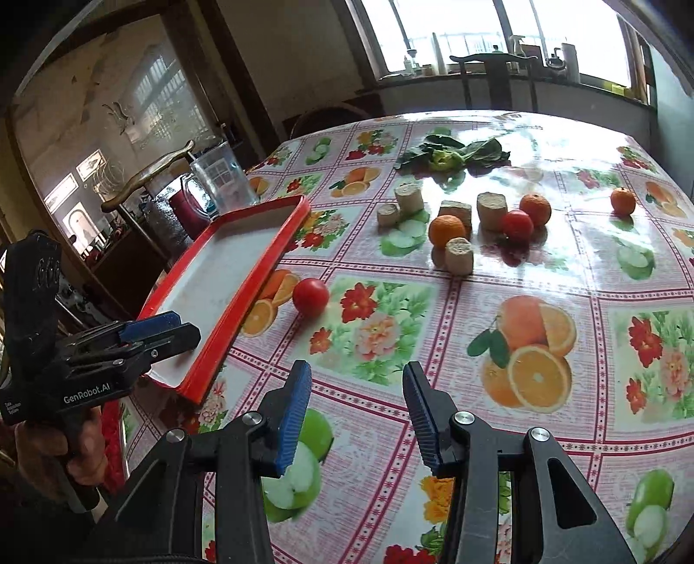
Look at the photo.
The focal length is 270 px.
**Scanning the image like a line of Arabic text, which would you come to first, the orange located at (444, 227) or the red tomato located at (309, 296)?**
the orange

**If the red tomato located at (309, 296) were nudged slightly rightward in the image, would it get farther sideways from the orange located at (444, 227)?**
no

